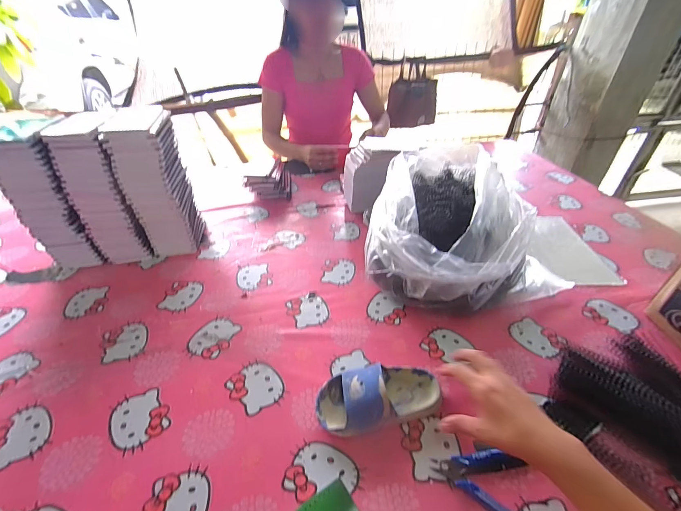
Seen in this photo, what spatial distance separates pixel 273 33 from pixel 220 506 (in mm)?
1731

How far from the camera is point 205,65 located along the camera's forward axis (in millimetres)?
1483

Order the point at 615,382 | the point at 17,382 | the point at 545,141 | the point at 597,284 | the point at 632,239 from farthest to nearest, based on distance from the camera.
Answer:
the point at 545,141 > the point at 632,239 > the point at 597,284 > the point at 17,382 > the point at 615,382

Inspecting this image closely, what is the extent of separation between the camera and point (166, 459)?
1.386ft

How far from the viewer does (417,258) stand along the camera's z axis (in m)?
0.538

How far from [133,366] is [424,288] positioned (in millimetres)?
503

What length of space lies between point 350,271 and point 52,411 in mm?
533

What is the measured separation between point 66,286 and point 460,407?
31.06 inches

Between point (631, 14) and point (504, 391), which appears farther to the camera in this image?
point (631, 14)

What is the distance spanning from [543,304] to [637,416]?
8.85 inches

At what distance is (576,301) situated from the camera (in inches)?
24.62

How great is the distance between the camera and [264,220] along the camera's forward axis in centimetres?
87.2

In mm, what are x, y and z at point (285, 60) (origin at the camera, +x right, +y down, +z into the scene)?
(-202, -713, 1190)

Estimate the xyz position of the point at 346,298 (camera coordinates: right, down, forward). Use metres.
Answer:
(0.013, 0.085, 0.647)

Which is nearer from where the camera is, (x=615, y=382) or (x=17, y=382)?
(x=615, y=382)

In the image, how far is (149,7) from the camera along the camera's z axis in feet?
4.657

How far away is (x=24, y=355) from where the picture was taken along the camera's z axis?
1.809 feet

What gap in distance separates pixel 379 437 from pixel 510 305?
0.347 meters

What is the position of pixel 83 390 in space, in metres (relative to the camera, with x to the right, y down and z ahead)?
(-0.395, 0.207, 0.500)

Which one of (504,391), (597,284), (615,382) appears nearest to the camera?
(504,391)

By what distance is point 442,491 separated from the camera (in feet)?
1.285

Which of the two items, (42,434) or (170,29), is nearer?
(42,434)

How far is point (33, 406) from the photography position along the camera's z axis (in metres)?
0.481
